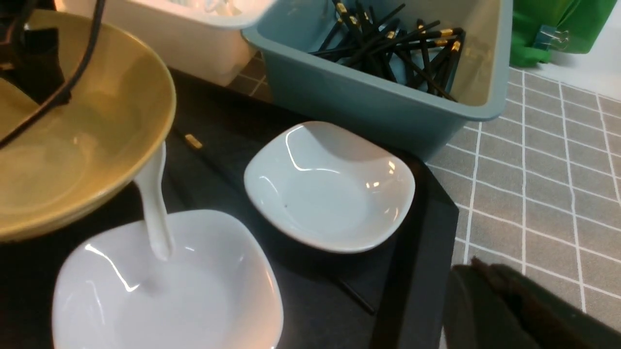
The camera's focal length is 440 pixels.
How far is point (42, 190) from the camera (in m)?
0.341
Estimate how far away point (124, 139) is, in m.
0.348
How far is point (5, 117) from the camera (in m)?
0.337
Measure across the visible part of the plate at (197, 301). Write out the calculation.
True size ≈ 13.2 cm
Opposite edges: (57, 279), (275, 279)
Size in pixels = 275 - 57 = 218 px
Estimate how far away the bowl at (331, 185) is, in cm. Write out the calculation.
True size ≈ 12.8 cm
Opposite edges: (259, 151), (398, 226)
Size in pixels = √((398 - 259)² + (226 - 151)²) = 158 px
Depth = focal length × true size / size in pixels = 440 × 12.8 / 158 = 35.6 cm
